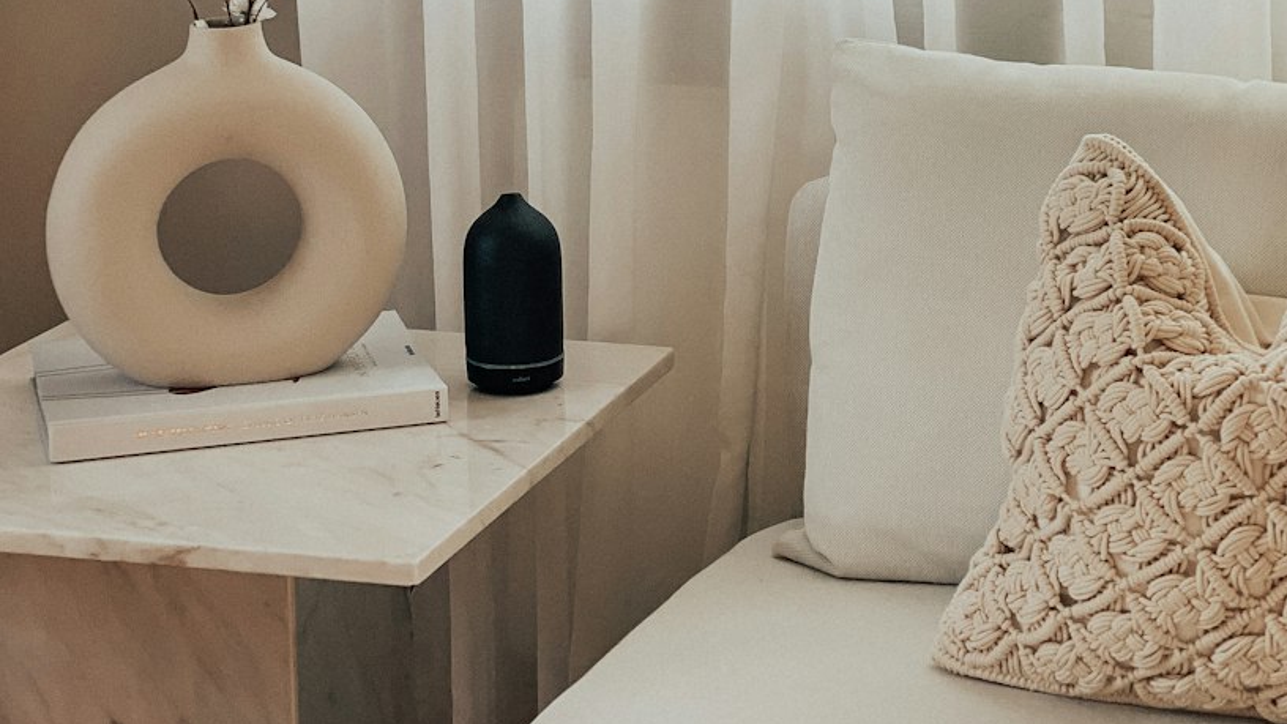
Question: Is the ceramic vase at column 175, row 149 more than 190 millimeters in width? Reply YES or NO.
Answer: YES

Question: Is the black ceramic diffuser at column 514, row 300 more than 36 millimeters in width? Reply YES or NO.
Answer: YES

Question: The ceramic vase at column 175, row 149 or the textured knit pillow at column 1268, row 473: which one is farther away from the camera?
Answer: It would be the ceramic vase.

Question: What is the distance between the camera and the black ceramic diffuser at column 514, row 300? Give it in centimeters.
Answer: Roughly 237.7 centimeters.

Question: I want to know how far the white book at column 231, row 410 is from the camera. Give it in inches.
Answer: Close to 89.4 inches.

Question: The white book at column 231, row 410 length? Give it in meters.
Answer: It's 0.311 meters long.

